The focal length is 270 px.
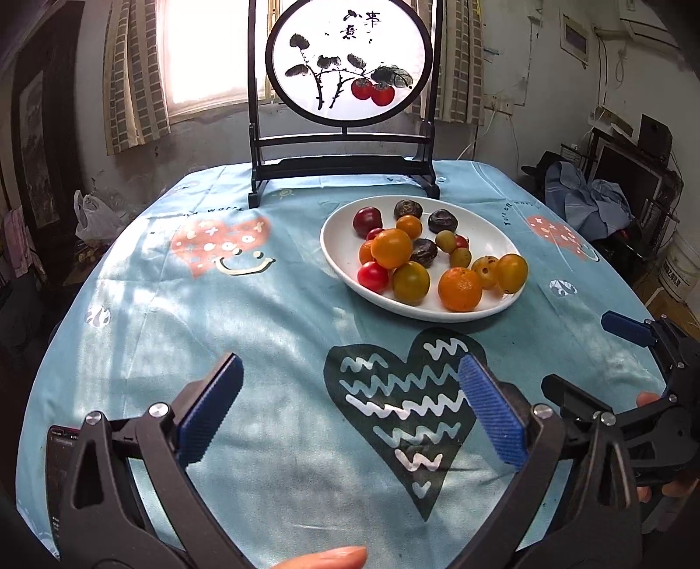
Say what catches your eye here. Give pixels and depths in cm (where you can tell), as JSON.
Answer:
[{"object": "blue cloth", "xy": [262, 306], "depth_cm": 26.4}, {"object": "white plate", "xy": [341, 267]}, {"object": "round painted screen", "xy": [348, 65], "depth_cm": 37.4}]

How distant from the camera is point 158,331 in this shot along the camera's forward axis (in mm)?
225

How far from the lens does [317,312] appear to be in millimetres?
262

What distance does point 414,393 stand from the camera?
0.200 metres

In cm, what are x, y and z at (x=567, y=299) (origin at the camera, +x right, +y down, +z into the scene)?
(27.2, 2.7, 25.4)

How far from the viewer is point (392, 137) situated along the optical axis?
47.1 centimetres

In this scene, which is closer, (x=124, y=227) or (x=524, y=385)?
(x=524, y=385)

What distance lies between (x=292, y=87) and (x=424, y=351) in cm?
48.9

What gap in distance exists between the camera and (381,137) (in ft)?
1.539

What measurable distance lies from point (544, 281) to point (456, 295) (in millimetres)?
158

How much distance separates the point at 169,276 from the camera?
287 millimetres

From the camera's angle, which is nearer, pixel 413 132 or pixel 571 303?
pixel 571 303

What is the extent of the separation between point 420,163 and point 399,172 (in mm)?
50

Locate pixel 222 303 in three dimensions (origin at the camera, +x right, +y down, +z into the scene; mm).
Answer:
(-137, 27, 264)

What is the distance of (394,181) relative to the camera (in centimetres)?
56.1

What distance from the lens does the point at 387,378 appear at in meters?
0.212

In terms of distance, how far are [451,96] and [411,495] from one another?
1096 millimetres

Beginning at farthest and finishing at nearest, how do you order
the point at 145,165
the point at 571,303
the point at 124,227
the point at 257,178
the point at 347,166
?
the point at 145,165 → the point at 124,227 → the point at 347,166 → the point at 257,178 → the point at 571,303
